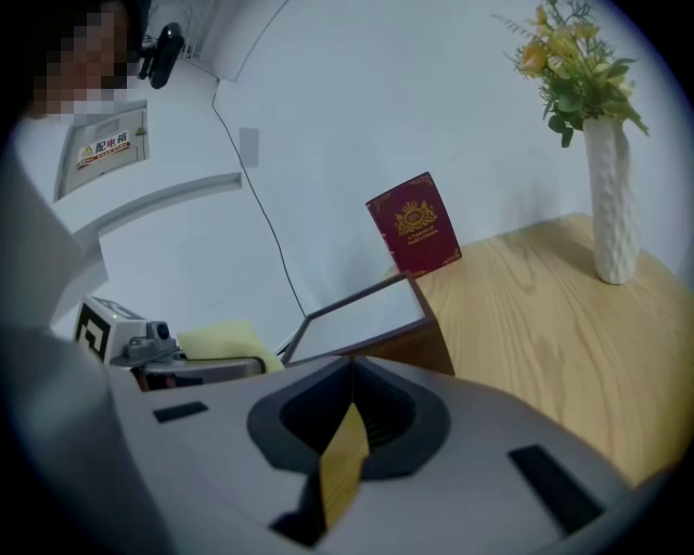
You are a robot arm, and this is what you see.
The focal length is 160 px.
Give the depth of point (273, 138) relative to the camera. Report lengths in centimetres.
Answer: 55.9 centimetres.
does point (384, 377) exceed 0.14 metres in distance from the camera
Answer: No.
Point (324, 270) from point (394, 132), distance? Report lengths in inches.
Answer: 23.1 inches.
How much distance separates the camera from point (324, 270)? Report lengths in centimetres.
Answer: 74.4 centimetres.
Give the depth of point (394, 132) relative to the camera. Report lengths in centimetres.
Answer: 36.1 centimetres.
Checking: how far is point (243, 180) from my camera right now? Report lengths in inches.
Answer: 25.8 inches.
